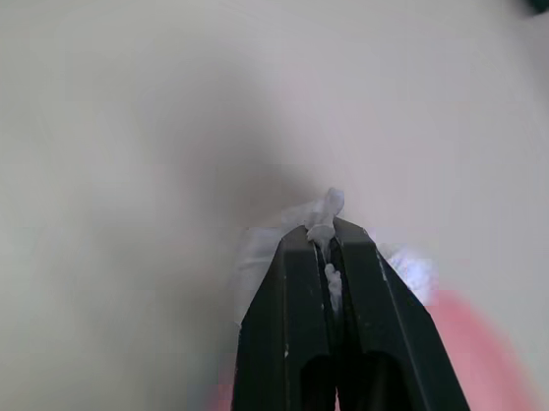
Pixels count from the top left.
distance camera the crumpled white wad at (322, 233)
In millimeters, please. Somewhere near 82mm.
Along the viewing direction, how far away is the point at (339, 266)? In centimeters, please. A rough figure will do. Maybe 7cm.
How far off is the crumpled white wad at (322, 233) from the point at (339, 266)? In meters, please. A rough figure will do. The distance is about 0.01m.
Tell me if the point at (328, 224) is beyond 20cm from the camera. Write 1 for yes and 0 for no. 0
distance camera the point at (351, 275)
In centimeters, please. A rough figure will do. Looks like 7cm.
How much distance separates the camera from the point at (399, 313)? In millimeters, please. Estimated at 63mm.
